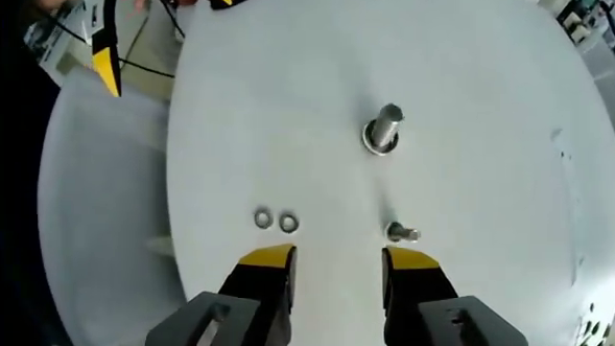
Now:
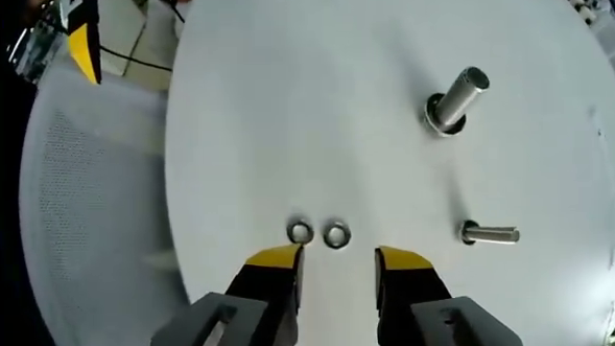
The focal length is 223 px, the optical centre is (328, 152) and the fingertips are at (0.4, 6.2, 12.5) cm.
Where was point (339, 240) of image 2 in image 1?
[291, 227]
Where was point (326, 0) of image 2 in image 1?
[303, 30]
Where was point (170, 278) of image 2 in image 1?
[166, 262]
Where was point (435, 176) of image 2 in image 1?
[369, 185]
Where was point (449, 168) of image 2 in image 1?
[381, 180]
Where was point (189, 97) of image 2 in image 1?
[188, 109]
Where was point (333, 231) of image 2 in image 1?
[287, 220]
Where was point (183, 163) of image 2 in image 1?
[182, 164]
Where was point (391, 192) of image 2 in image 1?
[332, 196]
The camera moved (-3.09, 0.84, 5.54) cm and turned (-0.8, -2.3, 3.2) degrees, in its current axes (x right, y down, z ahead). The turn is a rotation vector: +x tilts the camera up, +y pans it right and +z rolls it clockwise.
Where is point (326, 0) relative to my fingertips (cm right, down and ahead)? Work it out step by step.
Match in image 1: (303, 30)
Lens distortion: too large to triangulate
Estimated depth ~ 21.4 cm
Right of the camera ~ -0.3 cm
Down from the camera ~ -17.6 cm
Offset = (right, down, depth) - fingertips = (-0.3, -17.6, 21.4) - (0.4, 6.2, 12.5) = (-0.7, -23.8, 8.9) cm
Is that point where the fingertips would close? no
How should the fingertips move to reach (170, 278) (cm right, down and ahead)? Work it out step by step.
Match in image 1: (166, 262)
Lens distortion: too large to triangulate
Estimated depth ~ 14.5 cm
Right of the camera ~ -15.0 cm
Down from the camera ~ 12.0 cm
Offset = (right, down, depth) - fingertips = (-15.0, 12.0, 14.5) - (0.4, 6.2, 12.5) = (-15.4, 5.8, 2.0) cm
Is that point where the fingertips would close? no
